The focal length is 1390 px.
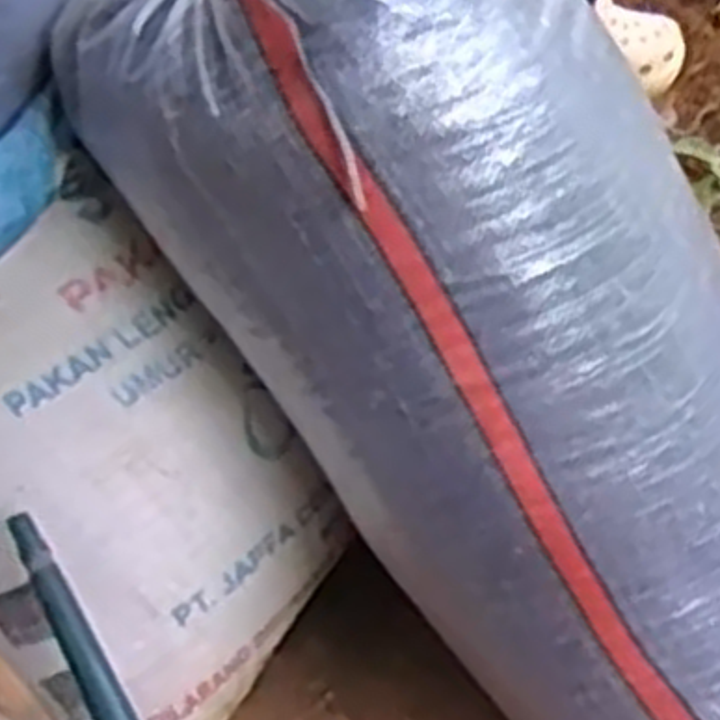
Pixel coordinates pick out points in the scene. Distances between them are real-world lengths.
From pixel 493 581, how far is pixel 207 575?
0.676ft

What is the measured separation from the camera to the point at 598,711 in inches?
32.32

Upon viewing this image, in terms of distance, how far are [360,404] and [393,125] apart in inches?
6.26

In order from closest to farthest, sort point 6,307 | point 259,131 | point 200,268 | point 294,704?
1. point 259,131
2. point 200,268
3. point 6,307
4. point 294,704

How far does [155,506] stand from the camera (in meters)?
0.889

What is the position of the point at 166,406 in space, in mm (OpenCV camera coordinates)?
(-120, 29, 888)

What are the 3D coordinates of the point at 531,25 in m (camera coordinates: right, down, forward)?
(0.092, -0.180, 0.739)

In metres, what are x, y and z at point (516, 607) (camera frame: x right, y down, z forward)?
(0.090, 0.142, 0.797)

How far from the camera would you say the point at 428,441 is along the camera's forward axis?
0.761 metres

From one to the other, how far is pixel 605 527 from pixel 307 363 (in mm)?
188

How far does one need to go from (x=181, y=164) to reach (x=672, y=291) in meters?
0.277

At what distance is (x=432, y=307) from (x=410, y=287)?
0.054 feet

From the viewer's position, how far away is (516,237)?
2.363 feet

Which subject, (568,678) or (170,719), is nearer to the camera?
(568,678)

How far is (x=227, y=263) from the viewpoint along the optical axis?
0.751 m

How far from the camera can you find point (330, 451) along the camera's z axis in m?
0.797

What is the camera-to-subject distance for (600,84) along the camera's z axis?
779 millimetres

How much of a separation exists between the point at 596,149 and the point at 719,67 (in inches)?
37.38

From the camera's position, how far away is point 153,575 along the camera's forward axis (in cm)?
89.1

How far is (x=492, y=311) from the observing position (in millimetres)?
725

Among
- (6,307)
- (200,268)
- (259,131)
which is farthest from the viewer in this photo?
(6,307)

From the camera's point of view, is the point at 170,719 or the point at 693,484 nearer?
the point at 693,484

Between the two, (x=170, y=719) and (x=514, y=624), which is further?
(x=170, y=719)
